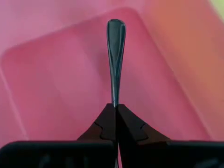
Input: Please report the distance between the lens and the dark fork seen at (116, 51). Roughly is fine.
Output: 0.12 meters
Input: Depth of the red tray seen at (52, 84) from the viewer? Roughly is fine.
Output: 0.15 meters
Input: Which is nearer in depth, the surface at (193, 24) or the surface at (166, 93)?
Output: The surface at (166, 93)
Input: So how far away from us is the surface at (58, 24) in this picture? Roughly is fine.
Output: 0.17 meters
